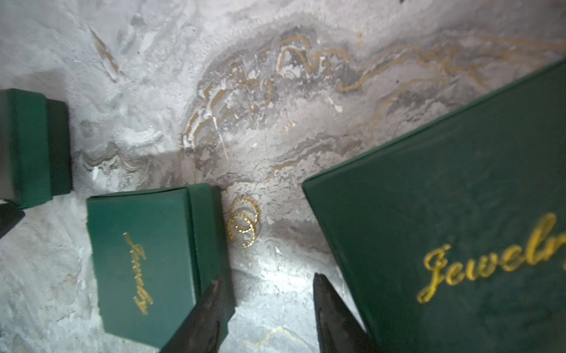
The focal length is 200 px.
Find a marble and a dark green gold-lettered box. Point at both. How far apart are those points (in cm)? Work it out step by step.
Marble: at (236, 94), depth ≈ 12.2 cm
Dark green gold-lettered box: at (160, 251), depth ≈ 10.7 cm
Offset across the image ≈ 9.3 cm
Depth offset = 12.2 − 10.7 = 1.5 cm
Total distance = √(offset across the image² + depth offset²) = √(9.3² + 1.5²) = 9.4 cm
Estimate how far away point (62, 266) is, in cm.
21.2
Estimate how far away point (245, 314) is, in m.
0.13
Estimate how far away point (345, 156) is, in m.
0.10
